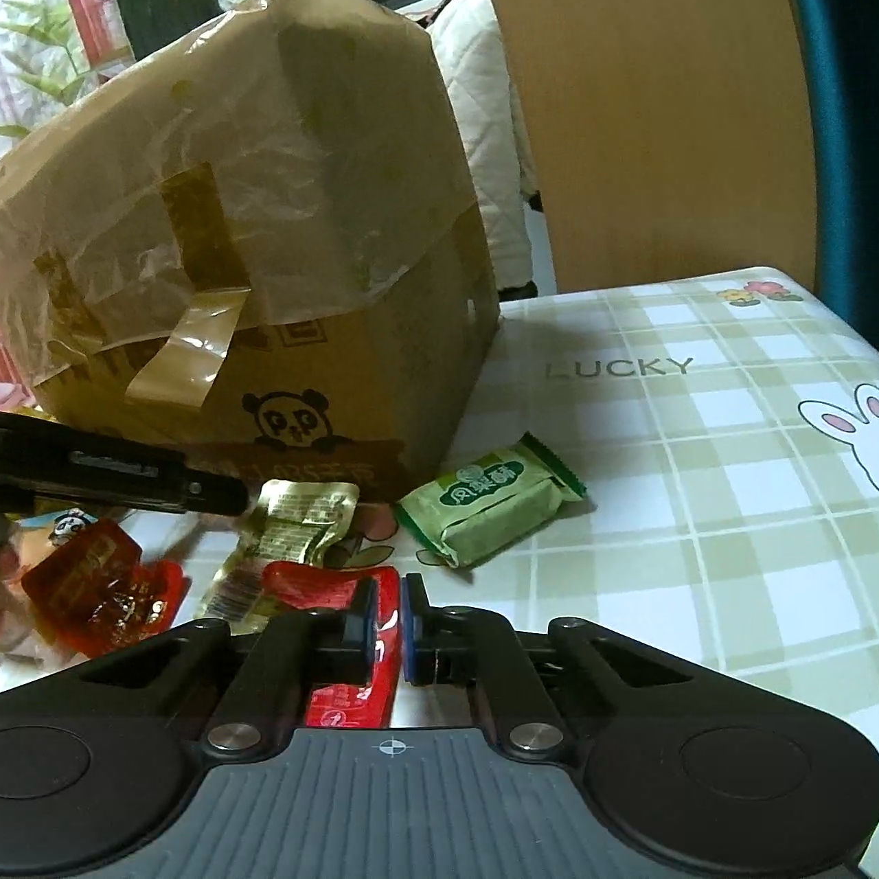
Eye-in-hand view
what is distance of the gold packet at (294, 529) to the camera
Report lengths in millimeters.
229
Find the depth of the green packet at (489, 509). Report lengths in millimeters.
197
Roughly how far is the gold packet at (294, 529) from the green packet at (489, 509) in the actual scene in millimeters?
89
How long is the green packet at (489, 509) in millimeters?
69
